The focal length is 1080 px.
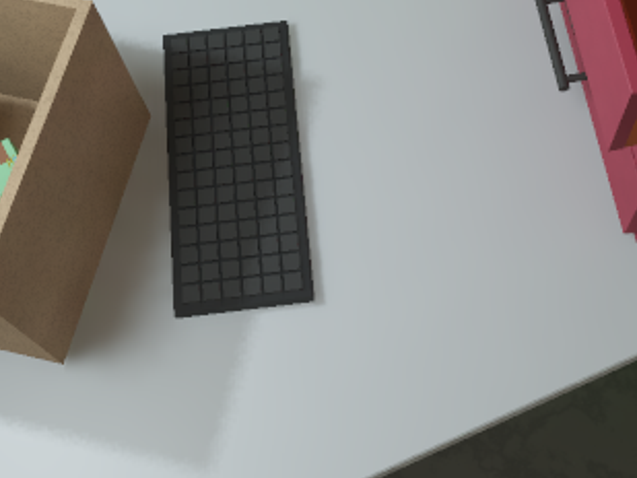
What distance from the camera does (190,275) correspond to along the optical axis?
1.019m

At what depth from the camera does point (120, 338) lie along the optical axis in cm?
102.2

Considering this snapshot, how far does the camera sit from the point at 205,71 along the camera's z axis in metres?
1.090

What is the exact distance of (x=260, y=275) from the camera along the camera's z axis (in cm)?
101.7

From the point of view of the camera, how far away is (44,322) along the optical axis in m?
0.951

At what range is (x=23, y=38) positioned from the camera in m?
0.971

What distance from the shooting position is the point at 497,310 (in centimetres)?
100.1

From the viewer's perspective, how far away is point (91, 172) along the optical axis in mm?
976

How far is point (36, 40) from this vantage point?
0.968 meters
